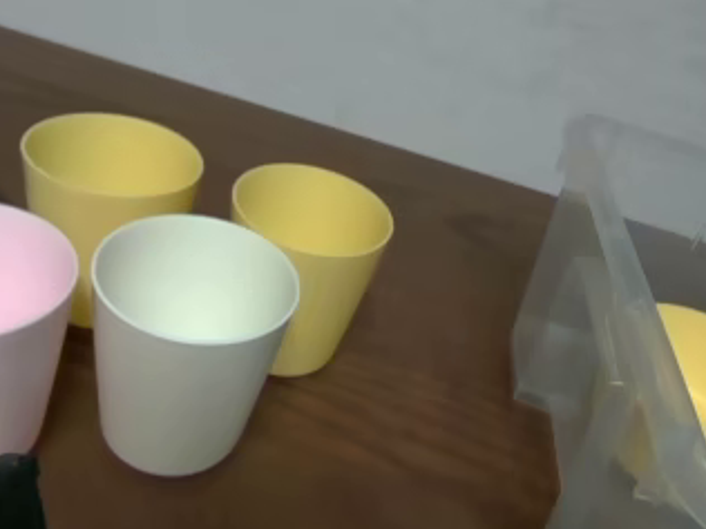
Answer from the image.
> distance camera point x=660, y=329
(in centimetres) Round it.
The camera is 22 cm from point x=660, y=329.
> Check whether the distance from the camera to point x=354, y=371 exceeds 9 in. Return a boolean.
True
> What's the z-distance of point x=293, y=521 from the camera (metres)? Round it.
Roughly 0.29 m from the viewpoint.
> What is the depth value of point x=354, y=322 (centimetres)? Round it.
The depth is 41 cm.
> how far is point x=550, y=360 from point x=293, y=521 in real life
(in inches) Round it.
Straight line: 6 in.
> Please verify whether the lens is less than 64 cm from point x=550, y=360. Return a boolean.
True
